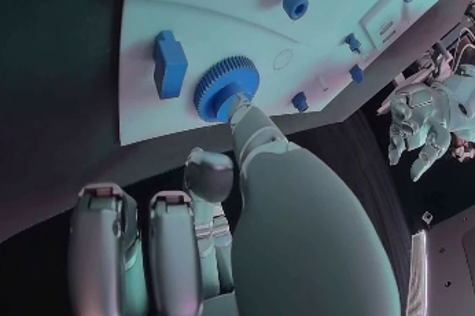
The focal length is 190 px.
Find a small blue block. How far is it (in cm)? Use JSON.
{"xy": [172, 61], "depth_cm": 7.6}
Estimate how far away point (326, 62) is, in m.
0.206
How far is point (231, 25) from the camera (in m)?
0.102
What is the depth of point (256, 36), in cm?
12.0
